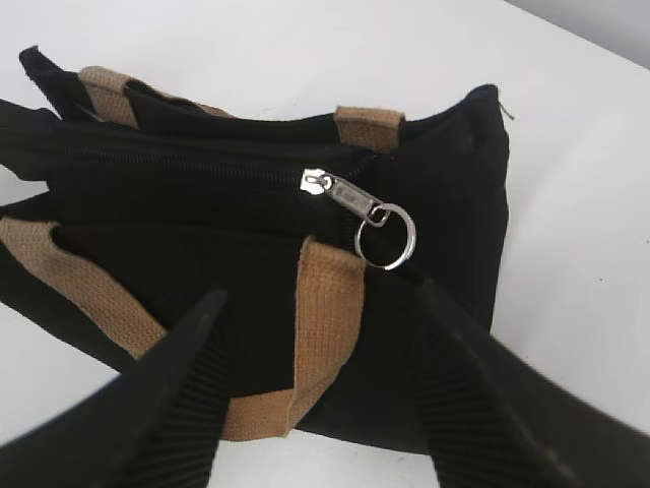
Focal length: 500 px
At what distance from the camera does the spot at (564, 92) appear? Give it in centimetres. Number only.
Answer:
35.7
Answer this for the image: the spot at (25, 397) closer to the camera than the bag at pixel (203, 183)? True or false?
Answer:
False.
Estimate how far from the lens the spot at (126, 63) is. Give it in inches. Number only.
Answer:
17.8
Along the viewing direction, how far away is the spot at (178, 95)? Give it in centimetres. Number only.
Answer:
42.7
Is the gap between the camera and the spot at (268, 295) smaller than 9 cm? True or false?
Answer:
False.
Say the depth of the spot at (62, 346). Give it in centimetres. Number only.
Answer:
35.8
